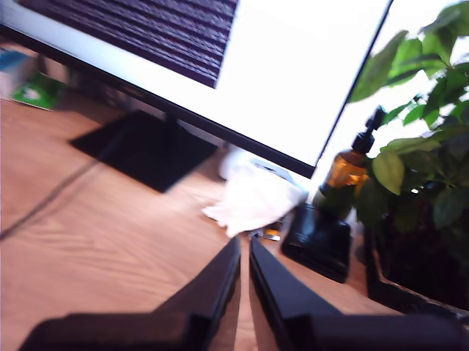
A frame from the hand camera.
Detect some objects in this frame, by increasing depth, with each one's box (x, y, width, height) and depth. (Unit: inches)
green leafy plant: [349, 1, 120, 275]; 15.0 in
computer monitor: [0, 0, 392, 178]; 15.6 in
black plant pot: [365, 229, 104, 94]; 16.5 in
white cloth: [202, 162, 103, 76]; 18.7 in
amber dropper bottle: [312, 106, 74, 114]; 19.0 in

